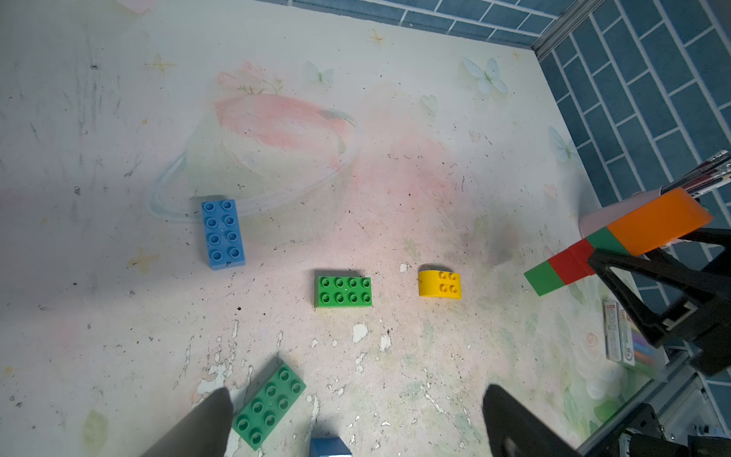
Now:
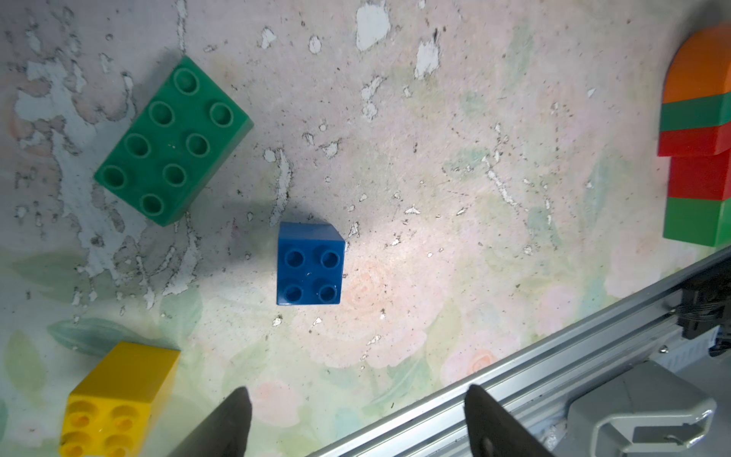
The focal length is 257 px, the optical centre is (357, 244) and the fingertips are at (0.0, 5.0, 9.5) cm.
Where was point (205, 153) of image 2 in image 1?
[286, 408]
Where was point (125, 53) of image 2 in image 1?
[252, 357]
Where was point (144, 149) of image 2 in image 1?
[260, 409]
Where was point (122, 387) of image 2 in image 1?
out of view
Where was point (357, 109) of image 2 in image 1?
[353, 369]
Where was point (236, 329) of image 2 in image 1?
out of view
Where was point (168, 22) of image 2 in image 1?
[274, 342]
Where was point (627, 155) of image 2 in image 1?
[502, 376]
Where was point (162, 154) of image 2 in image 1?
[266, 410]
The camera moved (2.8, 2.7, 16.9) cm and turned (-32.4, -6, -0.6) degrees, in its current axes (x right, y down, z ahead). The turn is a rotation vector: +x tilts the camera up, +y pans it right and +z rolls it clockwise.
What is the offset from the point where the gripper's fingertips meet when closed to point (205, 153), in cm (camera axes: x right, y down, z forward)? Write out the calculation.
Same point in image 1: (286, 408)
Lens distortion: small
Corrected for the turn = (286, 408) rotated by (32.4, 6, 0.6) degrees = (323, 243)
Disparity in x = 323 − 205 = 118 px
Pixels from centre = 323 − 357 = -34 px
Depth = (focal length × move right − pixels from centre × move ahead) ÷ disparity = (257 × 2.8 − (-34) × 16.9) ÷ 118 = (719.6 − (-574.6)) ÷ 118 = 1294.2 ÷ 118 = 11.0 cm
Right of the camera ≈ -6.5 cm
Down from the camera ≈ -3.7 cm
Offset = (right, down, depth) − fingertips = (-6.5, -3.7, 11.0) − (0.0, 5.0, 9.5) = (-6.5, -8.7, 1.5) cm
If I closed now, would that point be between the fingertips? no
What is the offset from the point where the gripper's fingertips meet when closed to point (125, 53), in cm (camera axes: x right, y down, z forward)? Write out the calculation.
Same point in image 1: (252, 357)
Lens distortion: small
Corrected for the turn = (252, 357) rotated by (32.4, 6, 0.6) degrees = (289, 203)
Disparity in x = 289 − 125 = 164 px
Pixels from centre = 289 − 357 = -68 px
Depth = (focal length × move right − pixels from centre × move ahead) ÷ disparity = (257 × 2.8 − (-68) × 16.9) ÷ 164 = (719.6 − (-1149.2)) ÷ 164 = 1868.8 ÷ 164 = 11.4 cm
Right of the camera ≈ -10.3 cm
Down from the camera ≈ -8.0 cm
Offset = (right, down, depth) − fingertips = (-10.3, -8.0, 11.4) − (0.0, 5.0, 9.5) = (-10.3, -13.0, 1.9) cm
If I closed now, would that point be between the fingertips? no
